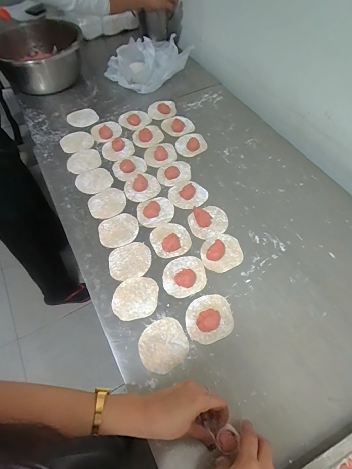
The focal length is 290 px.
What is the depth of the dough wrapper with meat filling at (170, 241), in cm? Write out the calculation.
Opposite edges: (149, 241), (191, 241)
True size ≈ 8.8 cm
Size in pixels = 191 − 149 = 42 px
Distance from the camera = focal length × true size ÷ size in pixels = 290 × 8.8 ÷ 42 = 60.8 cm
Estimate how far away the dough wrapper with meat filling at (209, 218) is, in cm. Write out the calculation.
Opposite edges: (187, 222), (228, 222)
True size ≈ 8.8 cm
Size in pixels = 228 − 187 = 41 px
Distance from the camera = focal length × true size ÷ size in pixels = 290 × 8.8 ÷ 41 = 62.2 cm
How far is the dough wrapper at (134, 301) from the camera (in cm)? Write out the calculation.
Opposite edges: (112, 299), (157, 299)
True size ≈ 8.6 cm
Size in pixels = 157 − 112 = 45 px
Distance from the camera = focal length × true size ÷ size in pixels = 290 × 8.6 ÷ 45 = 55.4 cm
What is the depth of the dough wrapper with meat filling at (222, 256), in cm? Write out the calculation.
Opposite edges: (200, 254), (243, 254)
True size ≈ 8.7 cm
Size in pixels = 243 − 200 = 43 px
Distance from the camera = focal length × true size ÷ size in pixels = 290 × 8.7 ÷ 43 = 58.7 cm
